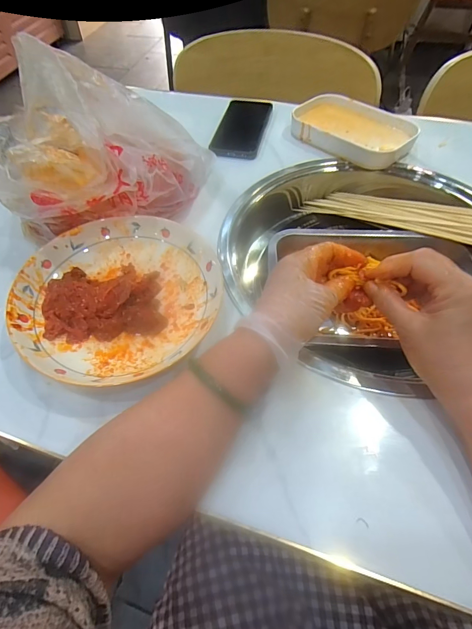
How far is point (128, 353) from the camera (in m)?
0.387
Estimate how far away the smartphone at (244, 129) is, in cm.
62.8
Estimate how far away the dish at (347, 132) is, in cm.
58.8
